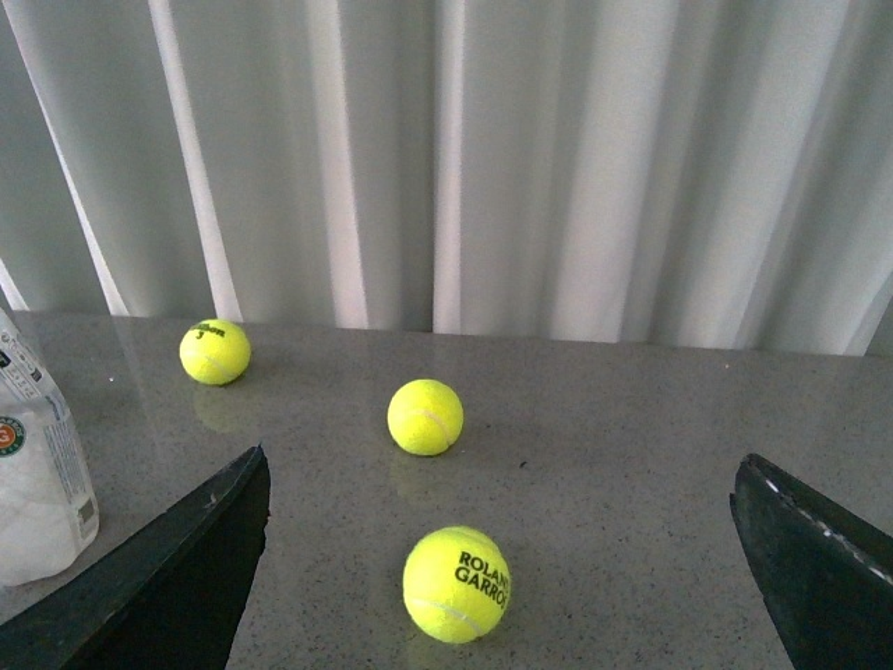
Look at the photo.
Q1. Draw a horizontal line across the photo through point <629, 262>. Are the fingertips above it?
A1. no

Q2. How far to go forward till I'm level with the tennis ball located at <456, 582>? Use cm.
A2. 13.3 cm

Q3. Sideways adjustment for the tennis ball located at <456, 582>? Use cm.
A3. left: 0.3 cm

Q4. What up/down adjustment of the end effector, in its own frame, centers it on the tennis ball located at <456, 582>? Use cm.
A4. down: 21.4 cm

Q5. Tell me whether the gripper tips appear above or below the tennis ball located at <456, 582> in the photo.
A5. above

